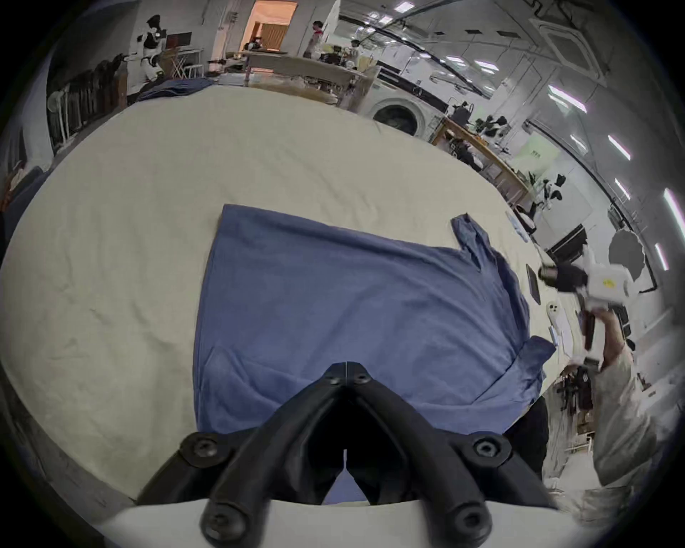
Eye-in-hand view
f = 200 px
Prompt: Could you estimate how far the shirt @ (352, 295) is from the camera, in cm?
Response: The camera is 24 cm from the shirt @ (352, 295).

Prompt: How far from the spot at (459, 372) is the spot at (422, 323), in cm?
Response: Approximately 9 cm.

